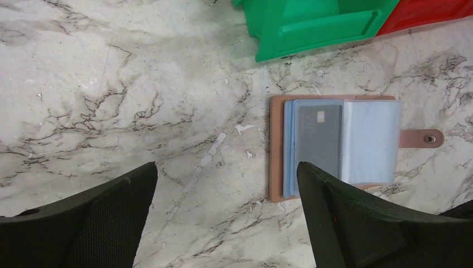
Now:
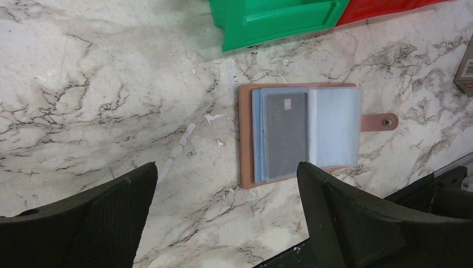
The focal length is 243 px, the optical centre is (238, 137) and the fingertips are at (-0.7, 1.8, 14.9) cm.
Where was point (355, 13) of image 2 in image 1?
[398, 22]
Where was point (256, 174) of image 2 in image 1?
[285, 188]
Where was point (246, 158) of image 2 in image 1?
[275, 171]
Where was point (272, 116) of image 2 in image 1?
[304, 128]
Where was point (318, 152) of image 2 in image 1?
[351, 168]
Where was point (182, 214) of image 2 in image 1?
[208, 224]
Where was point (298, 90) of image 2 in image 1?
[332, 102]
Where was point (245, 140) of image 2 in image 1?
[275, 153]
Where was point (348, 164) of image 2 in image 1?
[383, 182]
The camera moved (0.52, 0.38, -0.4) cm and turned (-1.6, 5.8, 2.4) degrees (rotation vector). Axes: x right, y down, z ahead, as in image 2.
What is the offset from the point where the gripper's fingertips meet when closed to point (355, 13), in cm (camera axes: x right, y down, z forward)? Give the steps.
In image 1: (398, 22)
Lens distortion: small
With the camera's turn undone = (398, 22) rotated by (1.6, -5.8, -2.4) degrees = (362, 15)
Shift in x = 362 - 355 = 7 px, too small to triangulate
Depth by eye ~ 23.4 cm
Right of the camera = (x - centre x) * depth / focal length = (355 - 238) * 23.4 / 243 = 11.3 cm
Down from the camera = (y - centre y) * depth / focal length = (13 - 137) * 23.4 / 243 = -11.9 cm
From the fingertips = (right, down, depth) - fingertips = (11.3, -11.9, 23.4) - (-0.7, 1.8, 14.9) = (12.0, -13.7, 8.5) cm
Between the fingers? no
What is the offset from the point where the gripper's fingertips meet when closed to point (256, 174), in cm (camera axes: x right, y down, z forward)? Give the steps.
In image 1: (285, 188)
Lens distortion: small
With the camera's turn undone = (285, 188) rotated by (1.6, -5.8, -2.4) degrees = (262, 179)
Shift in x = 262 - 256 = 6 px, too small to triangulate
Depth by eye ~ 24.3 cm
Right of the camera = (x - centre x) * depth / focal length = (256 - 238) * 24.3 / 243 = 1.8 cm
Down from the camera = (y - centre y) * depth / focal length = (174 - 137) * 24.3 / 243 = 3.7 cm
From the fingertips = (right, down, depth) - fingertips = (1.8, 3.7, 24.3) - (-0.7, 1.8, 14.9) = (2.5, 1.9, 9.4) cm
Between the fingers? no
